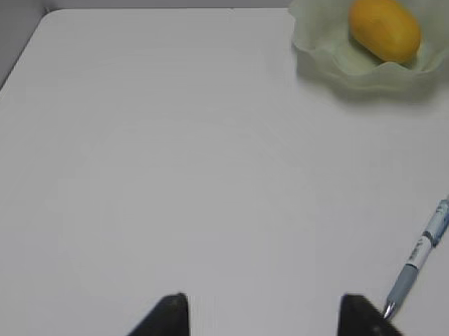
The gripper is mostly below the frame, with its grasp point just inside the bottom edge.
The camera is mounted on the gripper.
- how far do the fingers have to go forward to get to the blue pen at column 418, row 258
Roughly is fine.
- ~26cm
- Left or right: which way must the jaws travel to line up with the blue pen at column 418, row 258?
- right
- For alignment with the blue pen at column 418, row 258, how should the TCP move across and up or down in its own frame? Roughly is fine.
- 13cm to the right and 12cm down
